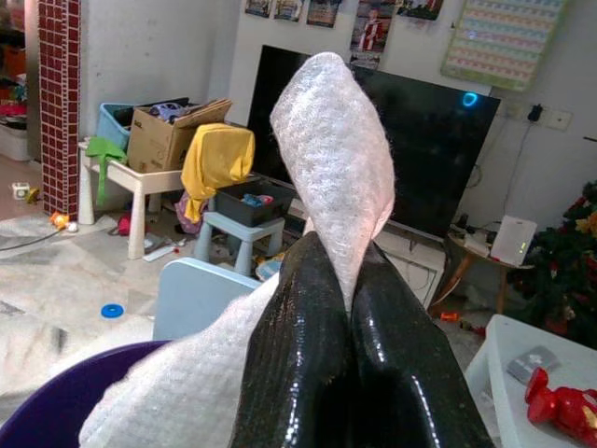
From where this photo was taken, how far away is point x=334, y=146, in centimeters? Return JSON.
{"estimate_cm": 7.7}

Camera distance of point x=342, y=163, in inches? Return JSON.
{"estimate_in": 3.0}

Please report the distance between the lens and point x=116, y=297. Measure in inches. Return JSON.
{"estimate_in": 54.8}

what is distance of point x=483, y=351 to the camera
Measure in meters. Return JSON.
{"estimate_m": 1.017}

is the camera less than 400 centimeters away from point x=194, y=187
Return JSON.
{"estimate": true}

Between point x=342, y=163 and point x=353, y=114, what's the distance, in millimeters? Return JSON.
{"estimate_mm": 13}

